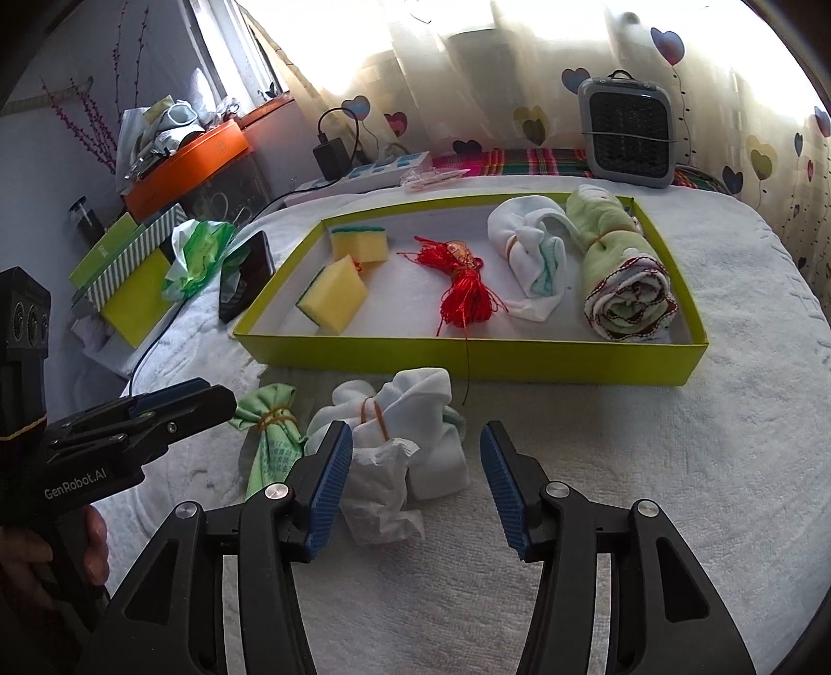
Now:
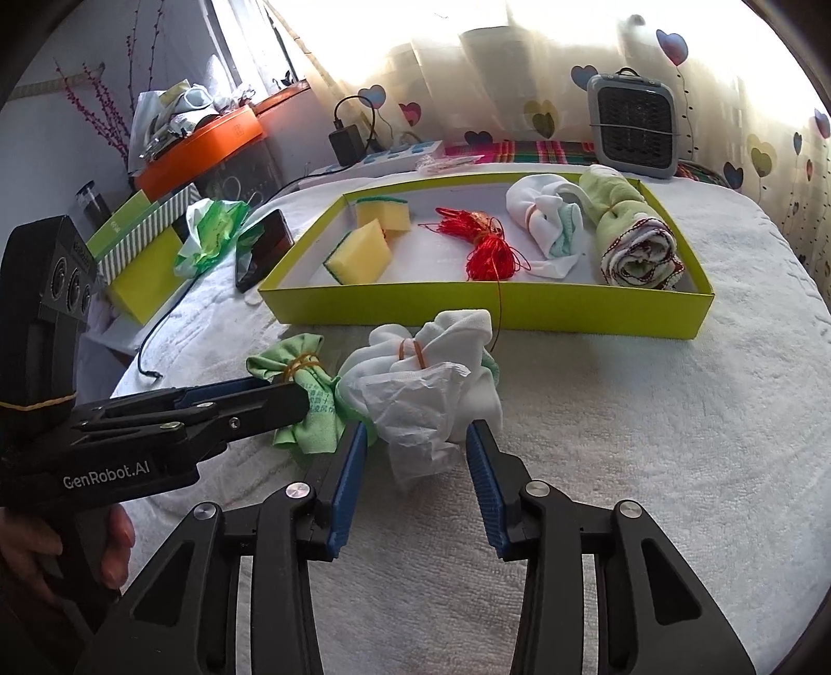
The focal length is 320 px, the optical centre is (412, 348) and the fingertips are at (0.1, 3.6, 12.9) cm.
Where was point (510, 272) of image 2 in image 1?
[486, 314]
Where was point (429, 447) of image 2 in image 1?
[377, 521]
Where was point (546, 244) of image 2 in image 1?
[526, 282]
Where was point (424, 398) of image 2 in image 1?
[373, 474]
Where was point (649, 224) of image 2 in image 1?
[639, 263]
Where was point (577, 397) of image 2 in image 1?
[549, 456]
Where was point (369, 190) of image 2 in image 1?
[347, 216]
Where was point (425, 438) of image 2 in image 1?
[373, 512]
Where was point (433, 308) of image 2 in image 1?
[398, 361]
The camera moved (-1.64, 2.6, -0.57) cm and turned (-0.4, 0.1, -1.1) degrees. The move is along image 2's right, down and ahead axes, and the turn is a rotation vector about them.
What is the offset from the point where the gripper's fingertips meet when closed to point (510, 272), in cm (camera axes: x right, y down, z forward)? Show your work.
Match in image 1: (486, 314)
Lens distortion: too large to triangulate
Estimated depth ≈ 17.8 cm
Right of the camera ≈ 5.7 cm
Down from the camera ≈ -4.5 cm
Offset = (right, down, depth) - fingertips = (5.7, -4.5, 17.8) - (0.1, 3.6, 12.9) = (5.6, -8.1, 4.9) cm
Between the fingers? no
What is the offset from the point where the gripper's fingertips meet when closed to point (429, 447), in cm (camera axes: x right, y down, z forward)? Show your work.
Match in image 1: (377, 521)
Lens distortion: too large to triangulate
Estimated depth ≈ 11.0 cm
Right of the camera = (x - centre x) · depth / focal length = (429 - 412) · 11.0 / 320 = 0.6 cm
Down from the camera = (y - centre y) · depth / focal length = (447 - 348) · 11.0 / 320 = 3.4 cm
Offset = (right, down, depth) - fingertips = (0.6, 3.4, 11.0) - (0.1, 3.6, 12.9) = (0.5, -0.2, -1.9) cm
Between the fingers? yes
